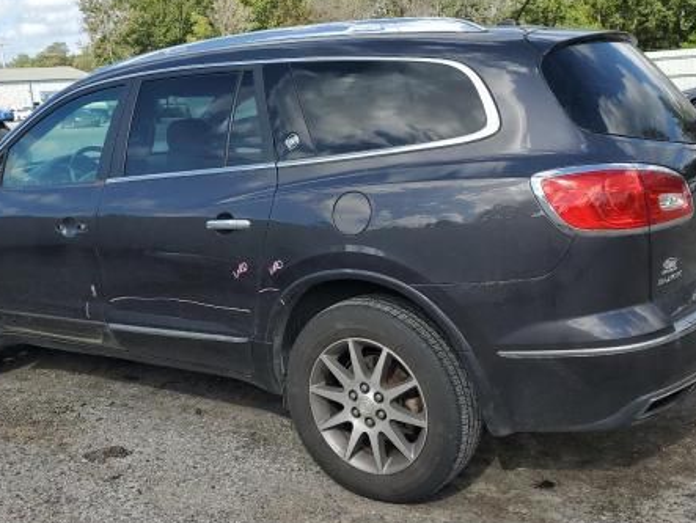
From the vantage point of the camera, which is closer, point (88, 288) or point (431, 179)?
point (431, 179)

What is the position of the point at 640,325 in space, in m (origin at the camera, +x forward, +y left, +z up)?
(2.97, -0.99, -0.22)

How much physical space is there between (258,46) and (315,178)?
73 centimetres

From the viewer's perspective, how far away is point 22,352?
567cm

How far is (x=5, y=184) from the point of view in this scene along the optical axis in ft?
15.4

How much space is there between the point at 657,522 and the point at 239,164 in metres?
2.15

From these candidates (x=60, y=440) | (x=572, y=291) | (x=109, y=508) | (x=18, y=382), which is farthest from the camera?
(x=18, y=382)

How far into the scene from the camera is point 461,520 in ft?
10.6

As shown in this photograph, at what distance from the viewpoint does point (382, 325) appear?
3218mm

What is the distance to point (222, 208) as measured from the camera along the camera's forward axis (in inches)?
143

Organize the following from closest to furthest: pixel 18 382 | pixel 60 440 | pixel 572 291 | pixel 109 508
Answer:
pixel 572 291, pixel 109 508, pixel 60 440, pixel 18 382

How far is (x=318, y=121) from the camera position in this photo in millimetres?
3517

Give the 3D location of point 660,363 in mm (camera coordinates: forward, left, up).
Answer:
(3003, -1074, -351)

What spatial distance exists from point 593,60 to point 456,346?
1.24 meters

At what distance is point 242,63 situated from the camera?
3.76m

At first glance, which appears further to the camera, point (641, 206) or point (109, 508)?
point (109, 508)

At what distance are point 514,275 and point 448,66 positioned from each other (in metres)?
0.84

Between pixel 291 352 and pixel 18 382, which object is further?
pixel 18 382

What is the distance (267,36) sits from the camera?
3.89m

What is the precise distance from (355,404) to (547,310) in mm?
876

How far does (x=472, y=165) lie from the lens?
307 centimetres

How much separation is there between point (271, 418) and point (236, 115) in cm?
154

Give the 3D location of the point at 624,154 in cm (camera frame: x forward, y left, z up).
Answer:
(301, -95, 37)
